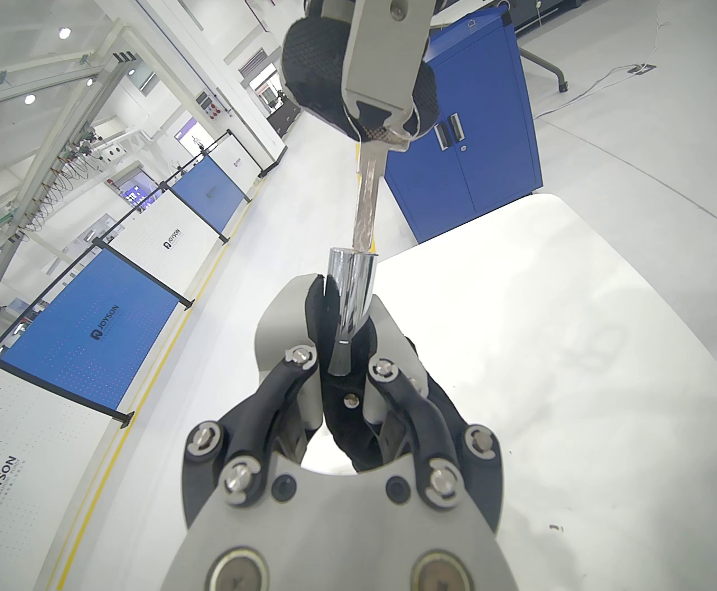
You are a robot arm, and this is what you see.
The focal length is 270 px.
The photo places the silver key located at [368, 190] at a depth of 102 mm.
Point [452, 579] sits 45 mm from the camera.
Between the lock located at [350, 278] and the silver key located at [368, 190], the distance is 35 mm.
